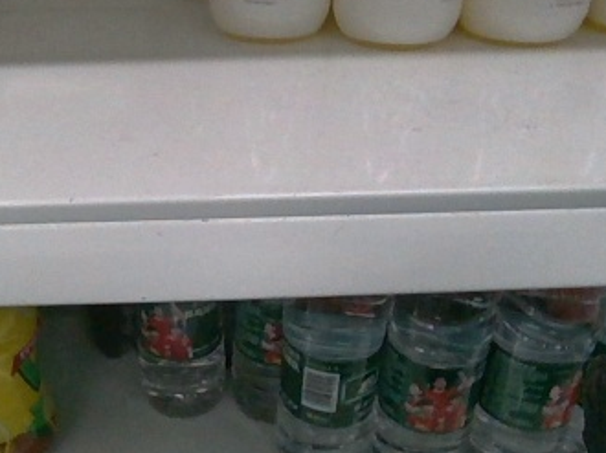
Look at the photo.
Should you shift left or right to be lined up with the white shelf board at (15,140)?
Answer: Left, judging by the image.
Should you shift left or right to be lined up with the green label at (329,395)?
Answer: Right, judging by the image.
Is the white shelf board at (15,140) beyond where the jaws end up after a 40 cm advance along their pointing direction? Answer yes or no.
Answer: No
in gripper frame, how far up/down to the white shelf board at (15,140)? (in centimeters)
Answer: Move the gripper 4.3 cm down.
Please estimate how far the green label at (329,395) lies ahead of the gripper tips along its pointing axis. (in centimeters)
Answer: The green label at (329,395): 26.7 cm.
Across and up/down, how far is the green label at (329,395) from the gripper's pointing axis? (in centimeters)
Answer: Go 6.8 cm right and 24.4 cm down.
